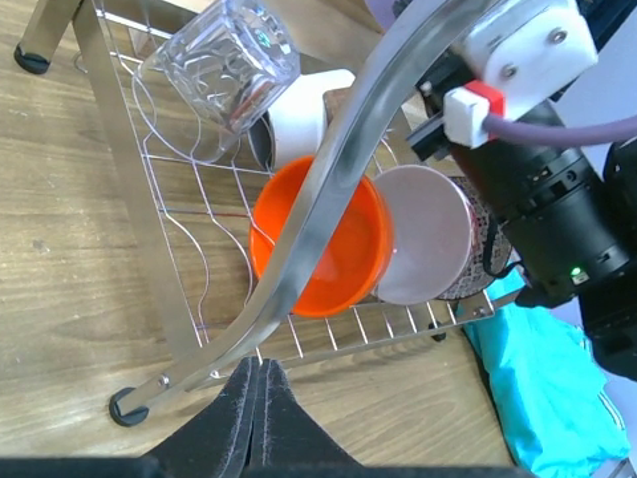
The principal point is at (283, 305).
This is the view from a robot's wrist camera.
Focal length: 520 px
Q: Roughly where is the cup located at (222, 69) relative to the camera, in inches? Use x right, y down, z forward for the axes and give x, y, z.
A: (-1.5, -5.9, 13.0)
